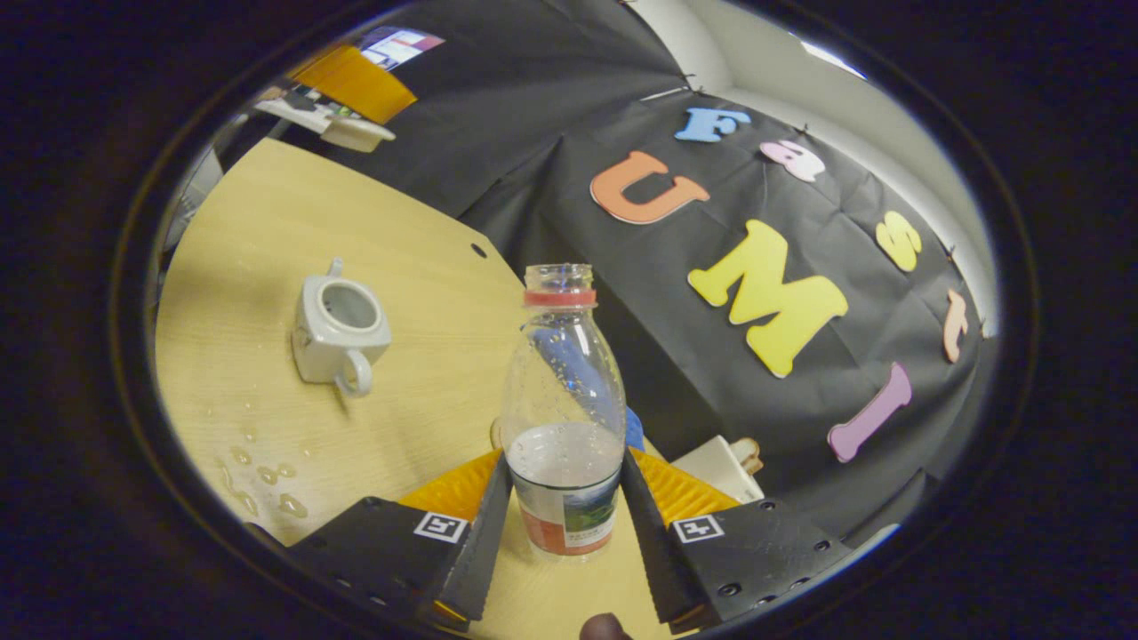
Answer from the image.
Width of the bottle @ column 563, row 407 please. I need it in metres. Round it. 0.05
